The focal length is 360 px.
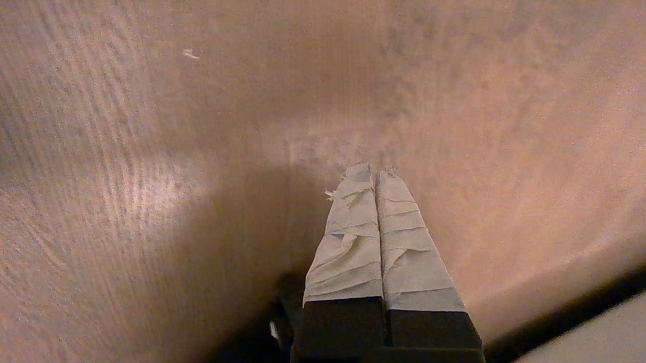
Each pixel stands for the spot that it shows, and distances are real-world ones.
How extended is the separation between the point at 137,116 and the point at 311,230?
0.941ft

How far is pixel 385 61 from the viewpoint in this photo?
46.3 cm

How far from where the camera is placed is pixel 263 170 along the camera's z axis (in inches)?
18.13

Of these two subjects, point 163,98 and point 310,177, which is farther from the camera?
point 310,177

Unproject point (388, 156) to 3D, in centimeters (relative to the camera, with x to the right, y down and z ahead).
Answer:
(10.1, -3.7, 55.2)

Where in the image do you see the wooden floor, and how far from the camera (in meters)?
[145, 154], 0.382 meters

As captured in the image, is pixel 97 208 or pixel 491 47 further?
pixel 491 47

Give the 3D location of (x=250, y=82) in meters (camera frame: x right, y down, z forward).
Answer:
(-0.077, -0.106, 0.396)

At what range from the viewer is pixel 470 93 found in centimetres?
56.6

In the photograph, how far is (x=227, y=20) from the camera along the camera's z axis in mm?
355

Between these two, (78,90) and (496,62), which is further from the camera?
(496,62)

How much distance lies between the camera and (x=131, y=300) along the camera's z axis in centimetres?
46.5

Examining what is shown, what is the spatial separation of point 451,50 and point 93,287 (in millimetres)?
551

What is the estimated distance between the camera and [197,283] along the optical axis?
50.1 cm

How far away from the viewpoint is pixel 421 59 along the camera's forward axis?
488mm

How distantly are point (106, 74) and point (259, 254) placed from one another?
0.986 feet

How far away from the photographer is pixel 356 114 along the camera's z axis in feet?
1.59

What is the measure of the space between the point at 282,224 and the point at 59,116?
0.29 metres
